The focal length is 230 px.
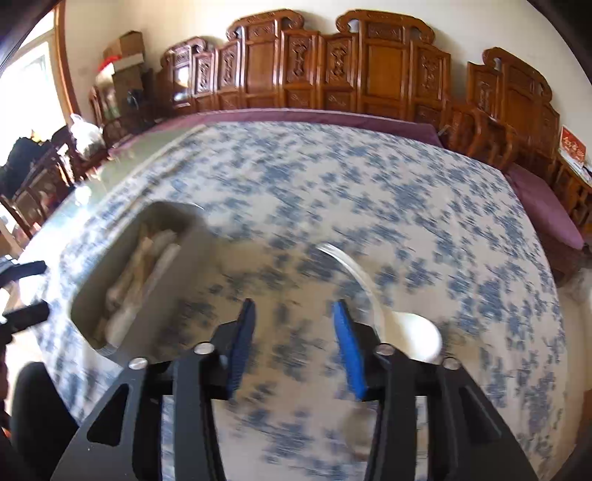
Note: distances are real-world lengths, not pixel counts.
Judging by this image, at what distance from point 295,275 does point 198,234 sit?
0.12 metres

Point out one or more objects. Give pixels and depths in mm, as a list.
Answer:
- white spoon [414,333]: 181 mm
- tray [178,281]: 224 mm

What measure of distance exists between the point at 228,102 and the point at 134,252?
137.9 centimetres

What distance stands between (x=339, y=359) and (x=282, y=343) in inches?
2.17

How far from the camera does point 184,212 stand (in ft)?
0.92

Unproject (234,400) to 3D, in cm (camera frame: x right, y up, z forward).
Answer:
(-5.4, -13.4, 16.6)

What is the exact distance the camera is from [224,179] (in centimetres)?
39.8

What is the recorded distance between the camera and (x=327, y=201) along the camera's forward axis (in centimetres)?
33.4

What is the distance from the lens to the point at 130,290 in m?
0.24

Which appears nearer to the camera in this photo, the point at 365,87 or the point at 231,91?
the point at 365,87

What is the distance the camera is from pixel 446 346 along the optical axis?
0.590 feet

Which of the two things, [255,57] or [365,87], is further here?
[255,57]

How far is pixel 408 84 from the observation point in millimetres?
818

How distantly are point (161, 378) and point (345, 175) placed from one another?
1.283 ft

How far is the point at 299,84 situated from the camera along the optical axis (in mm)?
1032

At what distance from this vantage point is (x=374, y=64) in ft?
2.69

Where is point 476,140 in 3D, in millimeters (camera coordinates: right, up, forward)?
(550, 332, 462)

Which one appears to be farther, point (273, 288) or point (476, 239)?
point (476, 239)
